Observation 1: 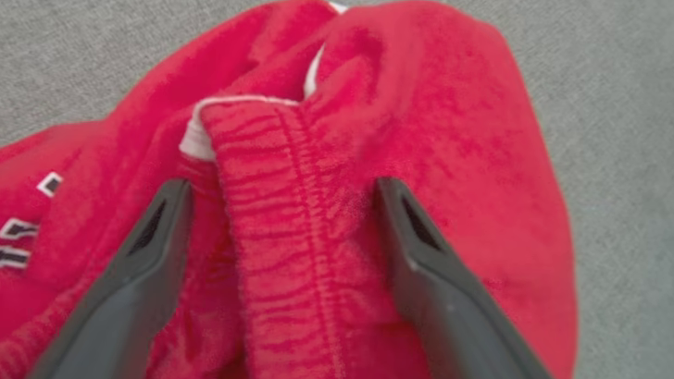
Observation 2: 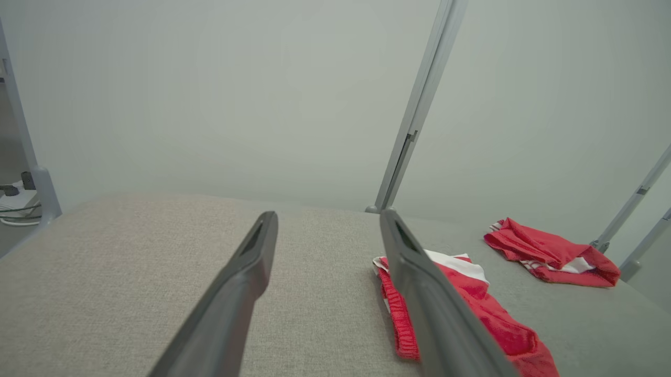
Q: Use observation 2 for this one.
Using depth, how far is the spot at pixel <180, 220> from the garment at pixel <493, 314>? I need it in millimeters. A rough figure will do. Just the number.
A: 421
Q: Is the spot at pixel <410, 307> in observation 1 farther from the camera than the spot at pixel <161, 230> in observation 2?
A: no
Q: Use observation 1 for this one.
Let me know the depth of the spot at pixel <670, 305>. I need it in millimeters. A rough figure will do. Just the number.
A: 200
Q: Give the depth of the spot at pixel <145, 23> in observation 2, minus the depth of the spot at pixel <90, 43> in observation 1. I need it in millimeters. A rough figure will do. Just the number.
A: 385
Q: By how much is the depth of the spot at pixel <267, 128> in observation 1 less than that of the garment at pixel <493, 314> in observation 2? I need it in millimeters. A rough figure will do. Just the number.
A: 166
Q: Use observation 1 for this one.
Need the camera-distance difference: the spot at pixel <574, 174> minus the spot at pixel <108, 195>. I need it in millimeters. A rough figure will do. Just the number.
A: 90
